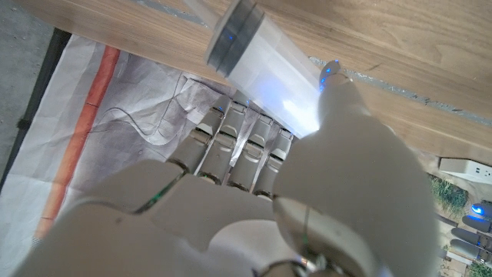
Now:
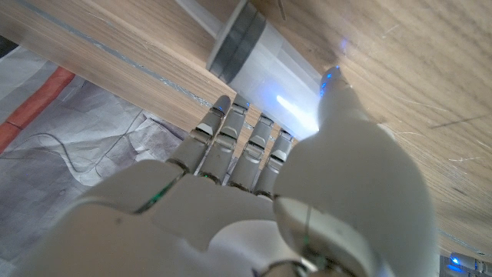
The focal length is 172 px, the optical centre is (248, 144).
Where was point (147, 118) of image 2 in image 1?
[188, 79]
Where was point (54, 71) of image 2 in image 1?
[104, 52]
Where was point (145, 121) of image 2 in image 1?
[187, 82]
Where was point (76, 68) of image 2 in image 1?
[119, 41]
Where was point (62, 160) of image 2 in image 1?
[132, 127]
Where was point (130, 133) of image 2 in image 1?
[177, 96]
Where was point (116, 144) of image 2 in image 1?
[168, 107]
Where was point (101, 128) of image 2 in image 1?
[153, 95]
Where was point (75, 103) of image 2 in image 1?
[127, 77]
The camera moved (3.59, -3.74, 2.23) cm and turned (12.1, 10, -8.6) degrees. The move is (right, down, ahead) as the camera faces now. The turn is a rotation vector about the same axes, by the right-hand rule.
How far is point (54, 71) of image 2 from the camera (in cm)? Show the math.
Same point in image 1: (104, 52)
Lens distortion: small, but non-square pixels can throw off triangulation
Depth ≈ 44.9 cm
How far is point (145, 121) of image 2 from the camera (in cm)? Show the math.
Same point in image 1: (187, 82)
Lens distortion: small, but non-square pixels can throw off triangulation
Depth ≈ 48.8 cm
